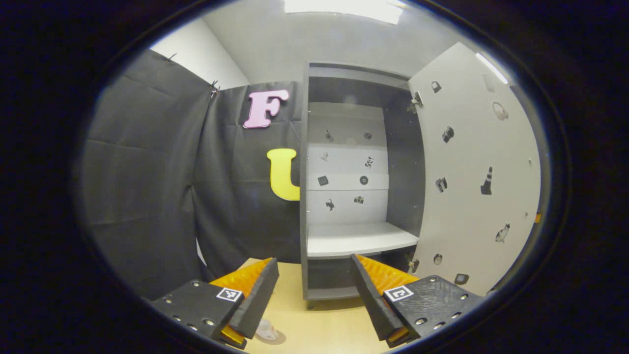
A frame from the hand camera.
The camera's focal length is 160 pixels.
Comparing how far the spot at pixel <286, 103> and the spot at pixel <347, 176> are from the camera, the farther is the spot at pixel <286, 103>.
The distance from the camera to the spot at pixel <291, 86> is 92 cm.
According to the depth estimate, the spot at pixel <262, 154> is 86 cm from the camera.
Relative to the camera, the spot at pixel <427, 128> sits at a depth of 35 cm.
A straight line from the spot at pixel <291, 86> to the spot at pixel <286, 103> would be 19 cm long.
